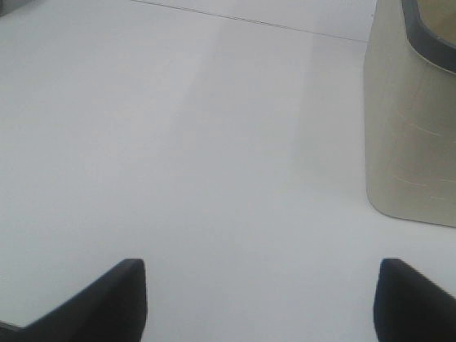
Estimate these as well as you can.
Along where the gripper points, the separation between its tips and the bin at [440, 147] is 24 cm.
Seen from the wrist camera, the bin at [440, 147] is offset from the fingertips by 16 cm right.
